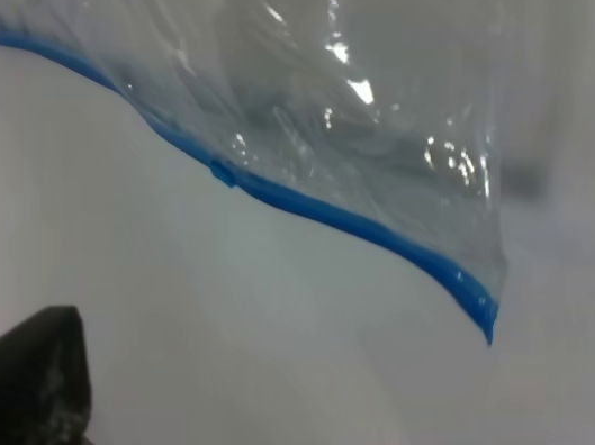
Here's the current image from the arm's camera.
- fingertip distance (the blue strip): 84 millimeters.
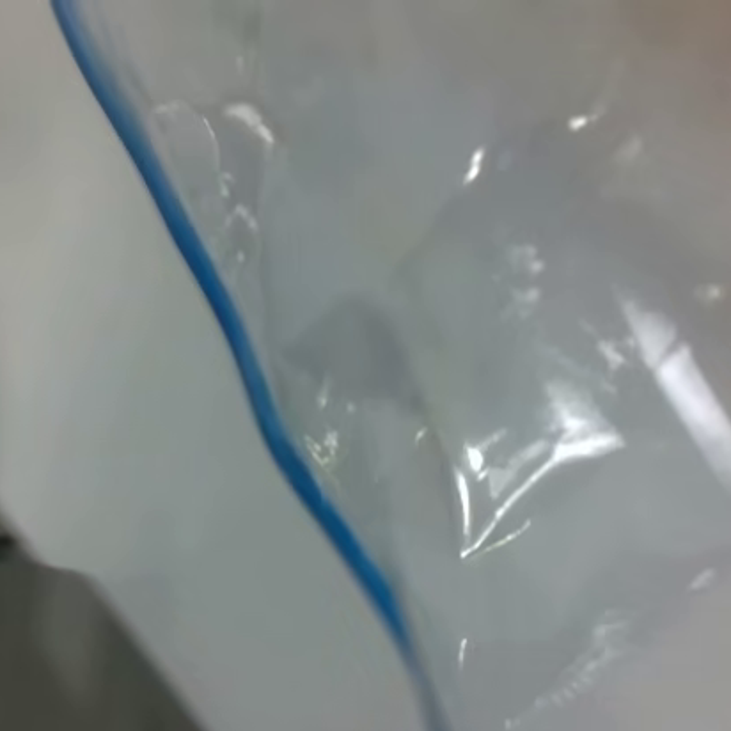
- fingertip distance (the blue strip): 332 millimeters.
